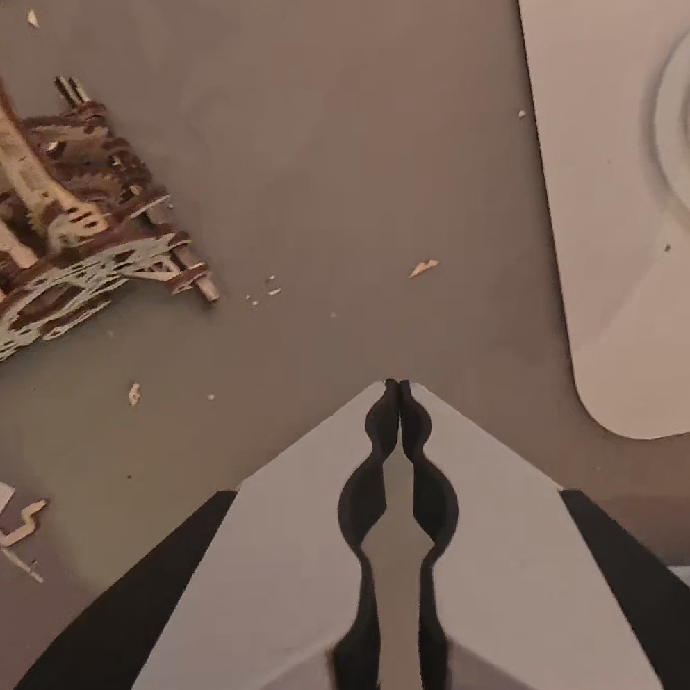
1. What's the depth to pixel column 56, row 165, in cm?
21.0 centimetres
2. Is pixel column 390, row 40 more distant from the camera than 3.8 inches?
Yes
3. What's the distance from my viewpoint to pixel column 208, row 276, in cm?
22.5 centimetres
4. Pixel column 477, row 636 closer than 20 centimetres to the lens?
Yes
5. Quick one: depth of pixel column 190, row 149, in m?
0.233 metres
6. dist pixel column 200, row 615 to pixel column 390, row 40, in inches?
8.6 inches
